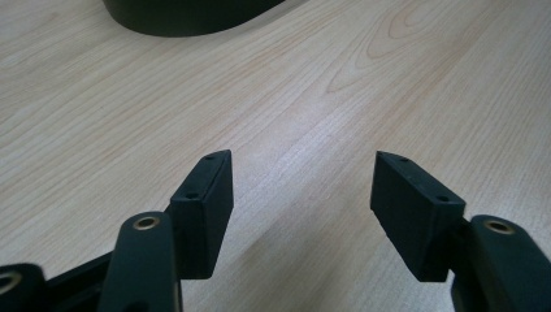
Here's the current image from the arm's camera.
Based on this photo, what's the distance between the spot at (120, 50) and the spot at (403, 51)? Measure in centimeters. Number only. 20.0
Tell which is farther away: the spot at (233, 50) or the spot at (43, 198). spot at (233, 50)
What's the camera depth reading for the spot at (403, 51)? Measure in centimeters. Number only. 19.4
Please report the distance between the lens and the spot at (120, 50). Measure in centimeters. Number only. 20.0
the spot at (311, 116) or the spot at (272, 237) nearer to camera spot at (272, 237)
